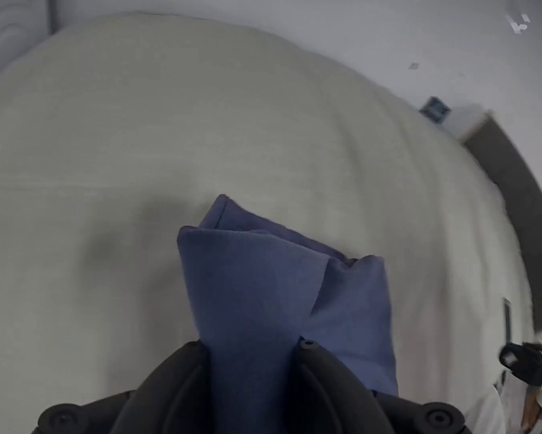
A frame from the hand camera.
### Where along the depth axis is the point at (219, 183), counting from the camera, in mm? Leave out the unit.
235

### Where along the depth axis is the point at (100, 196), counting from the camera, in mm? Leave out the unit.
180

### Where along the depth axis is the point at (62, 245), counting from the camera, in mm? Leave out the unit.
145

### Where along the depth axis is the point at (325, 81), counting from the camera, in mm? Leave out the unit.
527

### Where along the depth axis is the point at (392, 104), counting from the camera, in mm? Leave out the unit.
704

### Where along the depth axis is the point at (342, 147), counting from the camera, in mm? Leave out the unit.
359

